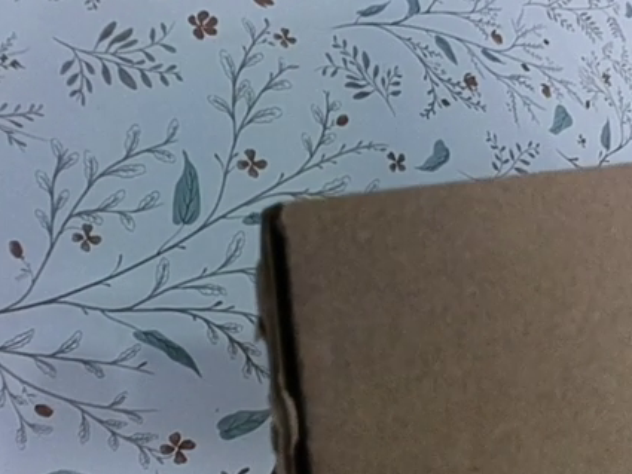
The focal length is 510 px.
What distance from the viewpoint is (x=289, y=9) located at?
26.7 centimetres

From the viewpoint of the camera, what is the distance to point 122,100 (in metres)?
0.224

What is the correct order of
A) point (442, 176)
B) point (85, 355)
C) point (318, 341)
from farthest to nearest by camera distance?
point (442, 176) > point (85, 355) > point (318, 341)

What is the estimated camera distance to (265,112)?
0.828 ft

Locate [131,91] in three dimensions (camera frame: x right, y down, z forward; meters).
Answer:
(-0.089, -0.069, 0.227)

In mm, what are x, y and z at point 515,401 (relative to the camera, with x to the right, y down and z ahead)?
(22, 18, 51)

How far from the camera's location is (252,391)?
9.09 inches

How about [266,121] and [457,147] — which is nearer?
[266,121]

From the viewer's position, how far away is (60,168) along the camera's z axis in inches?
8.25

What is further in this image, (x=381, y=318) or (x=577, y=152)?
(x=577, y=152)

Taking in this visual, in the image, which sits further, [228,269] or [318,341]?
[228,269]

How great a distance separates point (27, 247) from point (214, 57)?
132 mm

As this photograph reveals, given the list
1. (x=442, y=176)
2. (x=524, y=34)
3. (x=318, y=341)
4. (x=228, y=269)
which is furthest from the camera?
(x=524, y=34)

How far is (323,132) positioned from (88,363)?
0.163 m

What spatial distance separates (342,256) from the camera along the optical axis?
0.194 feet

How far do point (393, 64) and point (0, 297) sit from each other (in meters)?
0.246

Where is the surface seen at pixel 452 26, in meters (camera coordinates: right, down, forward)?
(0.093, -0.142, 0.313)

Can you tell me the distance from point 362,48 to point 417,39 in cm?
4.3

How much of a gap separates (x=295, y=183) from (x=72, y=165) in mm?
109

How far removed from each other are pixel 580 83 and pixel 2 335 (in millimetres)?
427

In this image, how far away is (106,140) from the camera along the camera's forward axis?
8.64 inches

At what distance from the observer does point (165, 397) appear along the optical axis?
0.215m

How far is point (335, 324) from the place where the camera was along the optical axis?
0.056 metres
